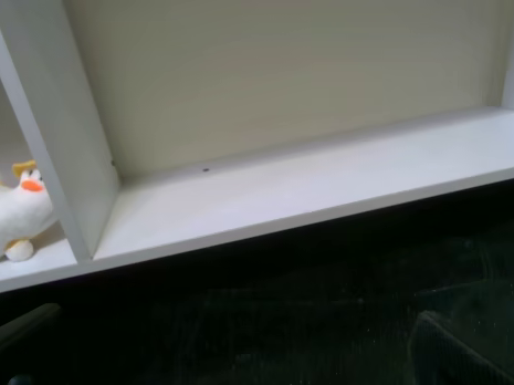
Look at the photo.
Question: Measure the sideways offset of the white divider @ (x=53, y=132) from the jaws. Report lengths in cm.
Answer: 15.0 centimeters left

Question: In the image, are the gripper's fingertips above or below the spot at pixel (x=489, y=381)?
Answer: above

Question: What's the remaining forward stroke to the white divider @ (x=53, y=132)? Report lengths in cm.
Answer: around 20.0 centimeters

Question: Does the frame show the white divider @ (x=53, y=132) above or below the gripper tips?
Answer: above

